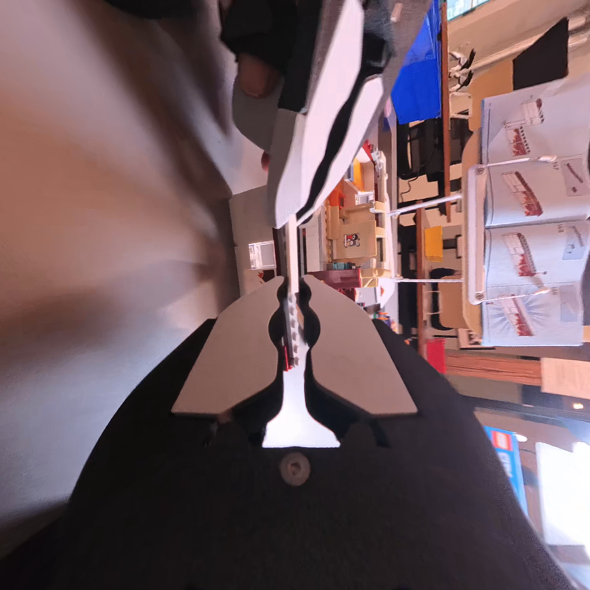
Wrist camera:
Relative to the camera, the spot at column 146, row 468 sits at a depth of 2.1in.
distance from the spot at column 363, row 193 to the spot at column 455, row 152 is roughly 103.9in
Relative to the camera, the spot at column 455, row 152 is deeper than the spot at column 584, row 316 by 72.0in.
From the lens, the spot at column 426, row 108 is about 24.9in away.
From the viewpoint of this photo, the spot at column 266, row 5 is 3.6in away.
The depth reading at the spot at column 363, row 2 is 3.8in.
